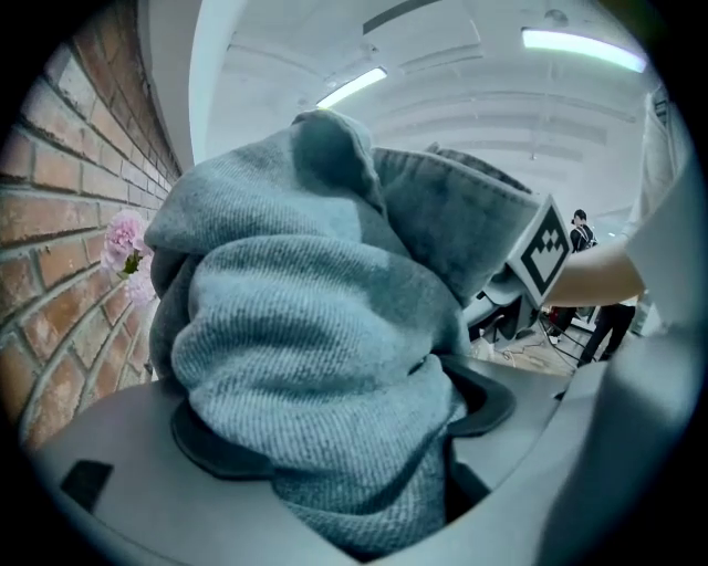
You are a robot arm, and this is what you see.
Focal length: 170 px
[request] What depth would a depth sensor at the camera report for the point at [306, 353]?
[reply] 6.2 centimetres
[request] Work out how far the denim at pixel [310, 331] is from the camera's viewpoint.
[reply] 6.2 centimetres
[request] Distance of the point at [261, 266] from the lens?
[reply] 6.4 centimetres
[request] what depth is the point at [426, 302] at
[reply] 9.7 centimetres
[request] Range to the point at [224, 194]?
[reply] 6.3 centimetres
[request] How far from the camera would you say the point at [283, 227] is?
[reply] 7.2 centimetres
